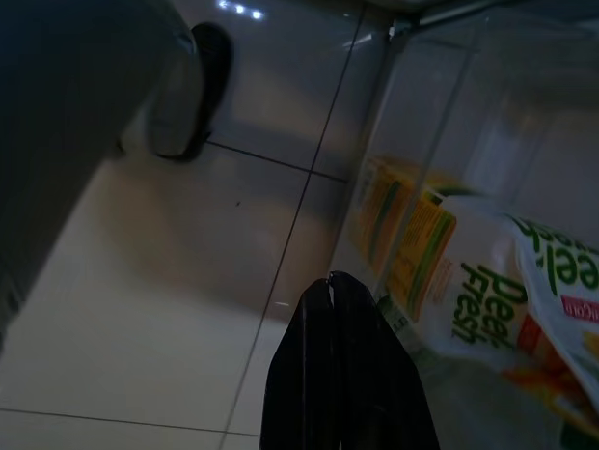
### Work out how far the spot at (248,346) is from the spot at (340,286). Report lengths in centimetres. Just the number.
67.0

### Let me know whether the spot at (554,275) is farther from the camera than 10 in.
no

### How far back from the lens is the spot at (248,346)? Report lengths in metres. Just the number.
0.722

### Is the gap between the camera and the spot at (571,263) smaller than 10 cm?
no

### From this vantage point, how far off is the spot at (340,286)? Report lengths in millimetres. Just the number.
94

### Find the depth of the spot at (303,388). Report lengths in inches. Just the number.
2.7

